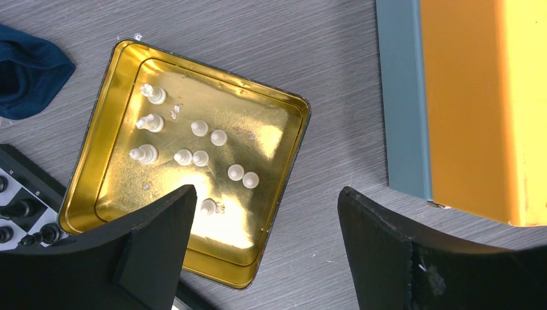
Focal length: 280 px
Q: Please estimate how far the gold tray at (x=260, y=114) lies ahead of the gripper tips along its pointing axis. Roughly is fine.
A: The gold tray at (x=260, y=114): 13 cm.
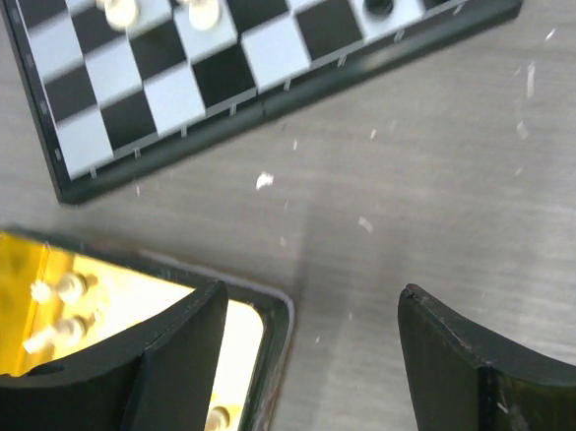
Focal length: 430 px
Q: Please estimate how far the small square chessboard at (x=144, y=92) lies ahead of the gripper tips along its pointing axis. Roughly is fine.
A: The small square chessboard at (x=144, y=92): 15 cm.
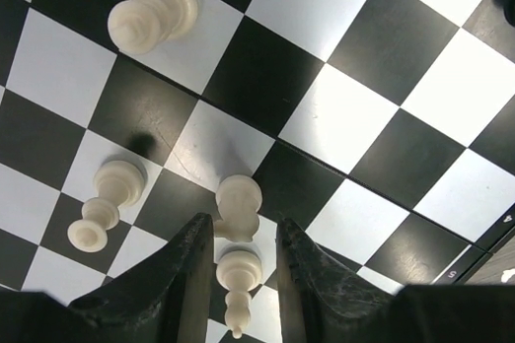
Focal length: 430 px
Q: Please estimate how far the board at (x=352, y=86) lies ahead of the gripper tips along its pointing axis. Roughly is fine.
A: The board at (x=352, y=86): 3 cm.
